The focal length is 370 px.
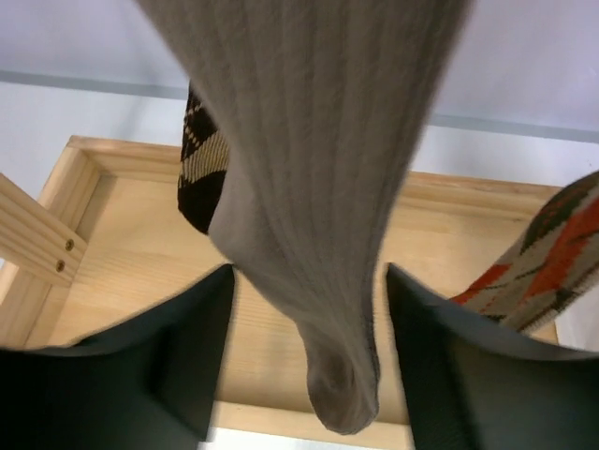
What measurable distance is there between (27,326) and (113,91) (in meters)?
0.307

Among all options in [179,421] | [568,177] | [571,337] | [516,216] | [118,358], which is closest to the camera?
[118,358]

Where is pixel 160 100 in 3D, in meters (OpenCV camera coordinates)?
(-0.183, -0.158, 0.462)

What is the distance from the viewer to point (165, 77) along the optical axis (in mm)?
475

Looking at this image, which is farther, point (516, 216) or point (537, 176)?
point (537, 176)

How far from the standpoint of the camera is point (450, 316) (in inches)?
3.59

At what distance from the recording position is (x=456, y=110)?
46.5 cm

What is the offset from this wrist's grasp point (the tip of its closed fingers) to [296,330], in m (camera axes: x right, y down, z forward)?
(-0.008, 0.075, 0.180)

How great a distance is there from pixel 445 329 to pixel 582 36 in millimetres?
435

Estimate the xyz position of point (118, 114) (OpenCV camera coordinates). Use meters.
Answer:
(-0.230, -0.137, 0.449)

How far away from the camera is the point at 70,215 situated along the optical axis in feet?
1.166

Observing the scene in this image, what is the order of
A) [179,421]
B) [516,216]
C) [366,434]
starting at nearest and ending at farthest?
[179,421], [366,434], [516,216]

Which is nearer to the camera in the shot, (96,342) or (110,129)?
(96,342)

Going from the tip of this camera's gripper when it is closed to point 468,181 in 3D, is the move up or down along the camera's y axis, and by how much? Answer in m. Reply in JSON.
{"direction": "up", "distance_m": 0.061}

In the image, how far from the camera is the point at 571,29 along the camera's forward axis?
36.1 centimetres

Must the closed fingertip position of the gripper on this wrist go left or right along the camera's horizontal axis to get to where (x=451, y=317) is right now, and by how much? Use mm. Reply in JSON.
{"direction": "right", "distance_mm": 36}

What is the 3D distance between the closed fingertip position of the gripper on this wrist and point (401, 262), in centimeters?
23.1

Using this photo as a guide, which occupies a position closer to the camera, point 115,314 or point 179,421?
point 179,421

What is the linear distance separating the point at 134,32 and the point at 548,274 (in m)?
0.479

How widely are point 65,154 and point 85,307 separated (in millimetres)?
150

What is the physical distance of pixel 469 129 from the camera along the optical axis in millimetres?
453

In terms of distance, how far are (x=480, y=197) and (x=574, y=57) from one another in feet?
0.635

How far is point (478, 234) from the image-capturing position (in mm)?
375

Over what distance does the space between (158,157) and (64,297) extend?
15.8 cm

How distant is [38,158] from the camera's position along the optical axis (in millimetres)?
417

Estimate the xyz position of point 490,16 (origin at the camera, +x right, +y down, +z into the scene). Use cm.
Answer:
(18.5, -20.7, 35.9)

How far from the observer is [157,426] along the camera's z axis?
7.8 cm
